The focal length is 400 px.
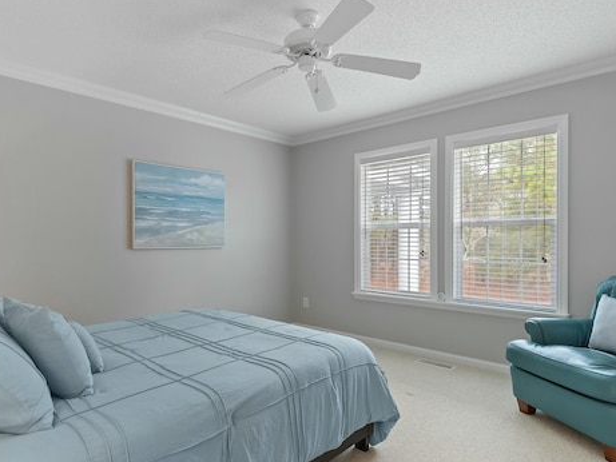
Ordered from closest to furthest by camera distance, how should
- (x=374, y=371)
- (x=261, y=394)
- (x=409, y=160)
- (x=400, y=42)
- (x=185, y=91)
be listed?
(x=261, y=394) → (x=374, y=371) → (x=400, y=42) → (x=185, y=91) → (x=409, y=160)

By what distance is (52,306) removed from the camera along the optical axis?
3.14m

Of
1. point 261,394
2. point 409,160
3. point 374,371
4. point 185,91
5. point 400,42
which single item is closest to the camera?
point 261,394

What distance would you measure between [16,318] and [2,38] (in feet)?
6.91

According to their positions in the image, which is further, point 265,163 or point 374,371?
point 265,163

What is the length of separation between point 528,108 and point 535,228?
105 cm

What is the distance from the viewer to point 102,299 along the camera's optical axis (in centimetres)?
346

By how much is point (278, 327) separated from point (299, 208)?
295 centimetres

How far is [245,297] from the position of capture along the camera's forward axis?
484cm

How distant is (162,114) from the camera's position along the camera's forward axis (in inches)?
156

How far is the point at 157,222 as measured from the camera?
387cm

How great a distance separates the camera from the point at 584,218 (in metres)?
3.50

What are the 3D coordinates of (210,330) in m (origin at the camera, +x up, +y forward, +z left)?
(-0.64, 2.53, 0.64)

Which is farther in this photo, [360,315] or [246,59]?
[360,315]

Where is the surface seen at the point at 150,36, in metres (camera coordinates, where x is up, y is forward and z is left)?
(1.30, 2.60, 1.06)

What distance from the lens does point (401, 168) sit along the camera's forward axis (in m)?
4.56

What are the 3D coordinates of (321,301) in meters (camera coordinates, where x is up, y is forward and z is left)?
(-0.90, 5.19, -0.15)

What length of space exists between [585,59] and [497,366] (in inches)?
104

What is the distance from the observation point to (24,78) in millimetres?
2991

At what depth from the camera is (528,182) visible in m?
3.78

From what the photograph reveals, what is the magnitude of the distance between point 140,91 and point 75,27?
1.14 m

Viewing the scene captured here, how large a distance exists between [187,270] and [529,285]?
10.7 feet

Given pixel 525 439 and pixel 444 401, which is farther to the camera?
pixel 444 401
